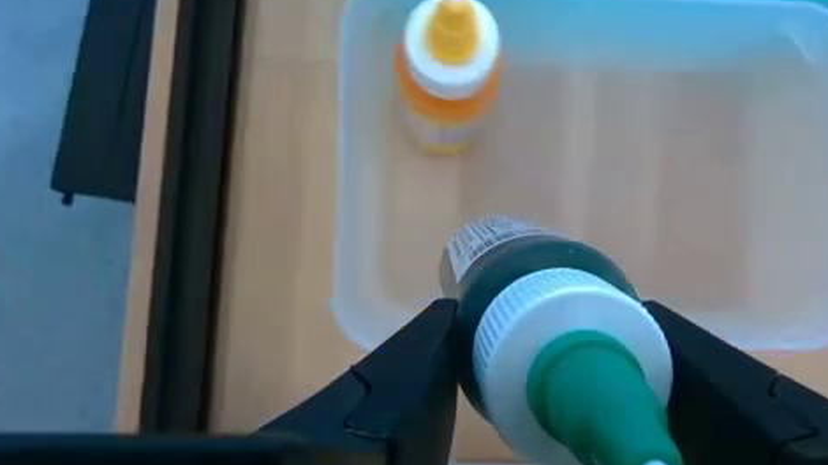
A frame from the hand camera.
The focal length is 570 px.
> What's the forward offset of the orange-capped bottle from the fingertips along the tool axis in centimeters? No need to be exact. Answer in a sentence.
Along where the gripper points, the separation between its tips and the orange-capped bottle is 7 cm.
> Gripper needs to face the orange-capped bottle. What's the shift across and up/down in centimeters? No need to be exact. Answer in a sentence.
The sideways and vertical offset from the gripper's axis to the orange-capped bottle is 2 cm to the left and 4 cm up.
